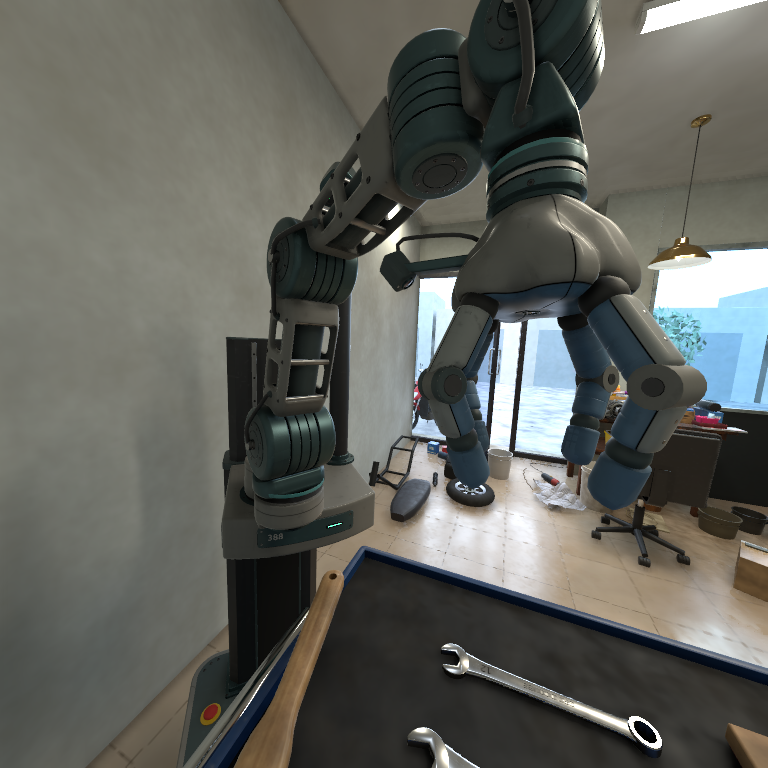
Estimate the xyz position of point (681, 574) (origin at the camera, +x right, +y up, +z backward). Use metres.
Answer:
(1.726, -1.105, -1.722)

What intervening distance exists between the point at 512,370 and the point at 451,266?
17.617m

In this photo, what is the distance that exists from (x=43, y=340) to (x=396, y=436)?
293.1cm

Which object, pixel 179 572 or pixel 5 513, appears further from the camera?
pixel 179 572

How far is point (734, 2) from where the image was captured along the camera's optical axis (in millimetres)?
1164

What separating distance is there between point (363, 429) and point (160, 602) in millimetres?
1641

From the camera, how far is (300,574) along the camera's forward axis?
0.878 meters

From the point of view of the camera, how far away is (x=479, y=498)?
2.342 meters

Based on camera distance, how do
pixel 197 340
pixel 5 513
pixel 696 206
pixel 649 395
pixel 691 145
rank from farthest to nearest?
pixel 696 206 > pixel 691 145 > pixel 197 340 > pixel 5 513 > pixel 649 395

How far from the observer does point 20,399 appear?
26.86 inches

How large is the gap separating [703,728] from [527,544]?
1992 millimetres

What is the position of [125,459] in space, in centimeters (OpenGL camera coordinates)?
(-77.4, -22.6, -88.9)

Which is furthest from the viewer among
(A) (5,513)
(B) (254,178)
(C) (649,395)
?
(B) (254,178)

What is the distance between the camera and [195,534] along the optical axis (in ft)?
3.695

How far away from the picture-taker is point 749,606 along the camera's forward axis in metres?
1.518

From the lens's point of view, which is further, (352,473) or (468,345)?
(352,473)

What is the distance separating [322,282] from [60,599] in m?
1.112

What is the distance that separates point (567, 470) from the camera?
3029 millimetres

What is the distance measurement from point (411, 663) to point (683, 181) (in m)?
3.834

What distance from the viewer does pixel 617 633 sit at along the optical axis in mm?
304

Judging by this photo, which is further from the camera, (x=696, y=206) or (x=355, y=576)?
(x=696, y=206)

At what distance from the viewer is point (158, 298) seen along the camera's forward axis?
0.936m

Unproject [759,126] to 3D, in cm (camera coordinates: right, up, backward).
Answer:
(235.1, 161.2, -185.9)
